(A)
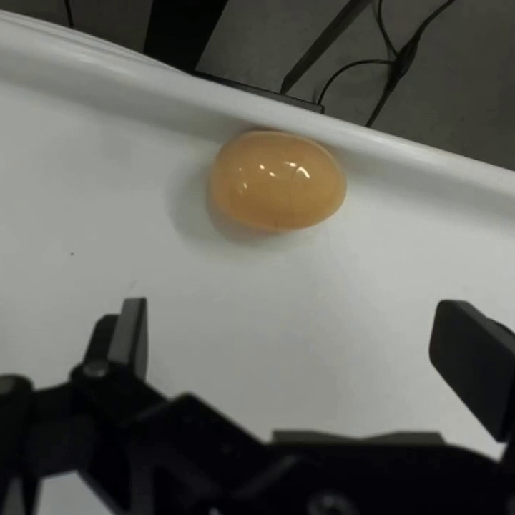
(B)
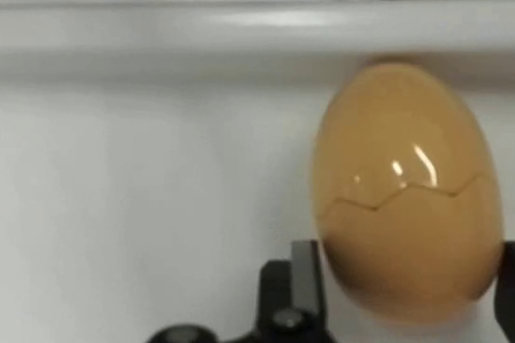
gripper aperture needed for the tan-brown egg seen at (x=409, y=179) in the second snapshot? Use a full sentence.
The span of the tan-brown egg seen at (x=409, y=179) in the second snapshot from edge to edge is 4.5 cm.
